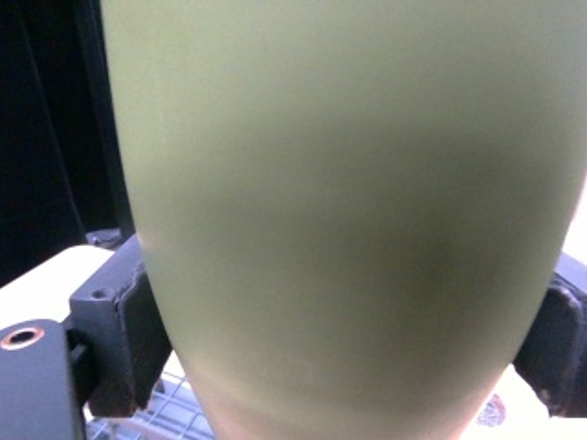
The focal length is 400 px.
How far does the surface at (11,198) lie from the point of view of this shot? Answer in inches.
Approximately 47.0 in.
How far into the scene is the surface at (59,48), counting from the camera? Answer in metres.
About 1.243 m from the camera.
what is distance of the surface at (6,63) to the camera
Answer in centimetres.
110.1 cm, roughly.
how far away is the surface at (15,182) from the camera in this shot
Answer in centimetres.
Roughly 119.8 cm from the viewpoint.
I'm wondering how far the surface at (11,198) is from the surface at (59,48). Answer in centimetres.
Just about 48.9 cm.
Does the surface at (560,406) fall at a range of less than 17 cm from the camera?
Yes
